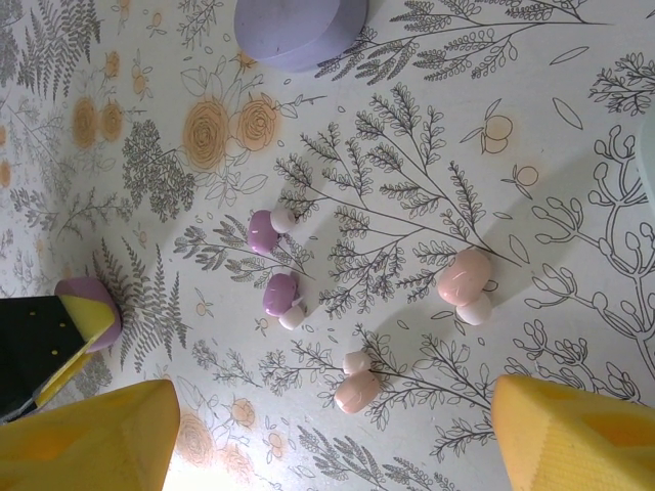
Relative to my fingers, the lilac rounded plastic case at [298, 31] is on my left.
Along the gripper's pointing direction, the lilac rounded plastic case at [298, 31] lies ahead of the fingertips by 11.1 cm.
